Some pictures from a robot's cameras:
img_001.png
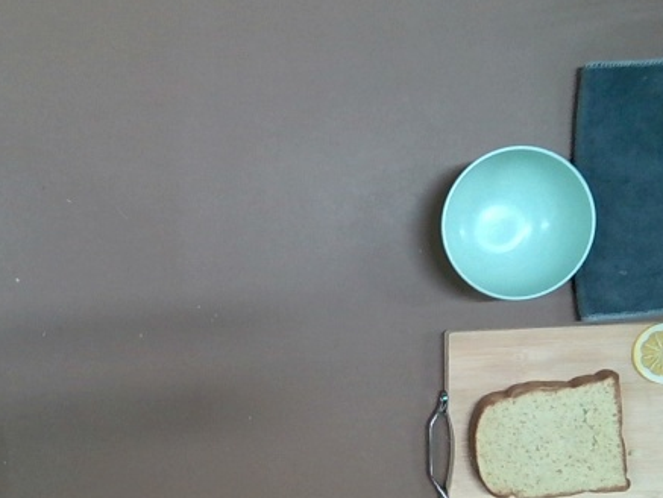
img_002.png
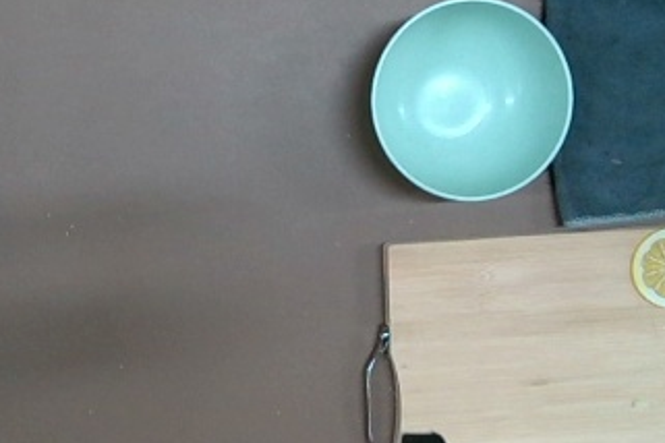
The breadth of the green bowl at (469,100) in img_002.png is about 5.2 inches.
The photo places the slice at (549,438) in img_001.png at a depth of 21.5 inches.
